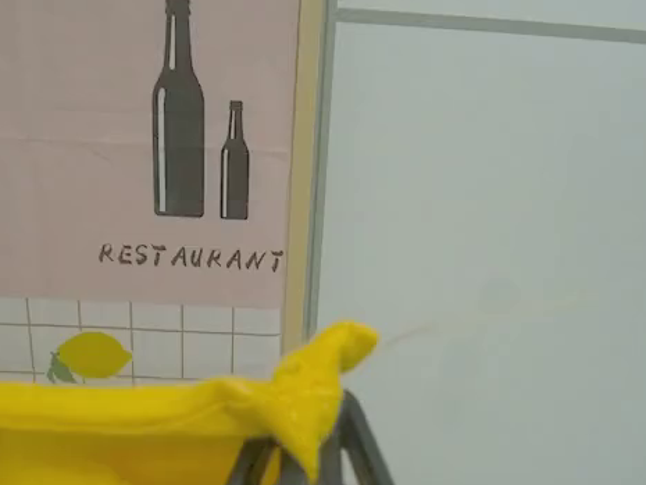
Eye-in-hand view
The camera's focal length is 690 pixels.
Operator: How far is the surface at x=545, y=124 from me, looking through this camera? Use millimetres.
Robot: 822 millimetres
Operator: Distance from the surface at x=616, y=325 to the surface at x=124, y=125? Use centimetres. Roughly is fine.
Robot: 64 centimetres
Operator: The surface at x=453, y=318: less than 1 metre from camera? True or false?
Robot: true
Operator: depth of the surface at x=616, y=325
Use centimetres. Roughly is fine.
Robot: 88 centimetres
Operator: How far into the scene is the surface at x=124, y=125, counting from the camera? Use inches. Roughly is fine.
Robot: 24 inches
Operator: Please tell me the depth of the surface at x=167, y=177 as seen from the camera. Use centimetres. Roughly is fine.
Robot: 63 centimetres
